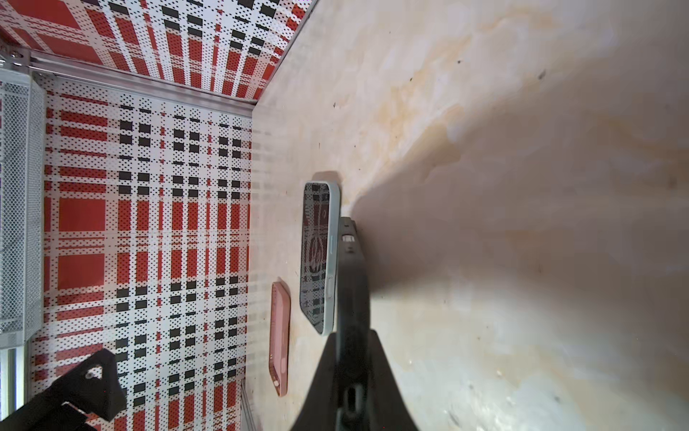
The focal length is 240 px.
Prompt: camera to pixel column 578, row 408 distance pls
Give it in cm.
Response: 8.8 centimeters

Prompt: Is the distance from the camera to pixel column 607, row 111 smaller than the distance from the camera to pixel column 119, row 192? Reply YES or NO.
Response: YES

Prompt: I'd like the distance from the camera to pixel column 509, row 214. Give it in cm.
Response: 10.8 centimeters

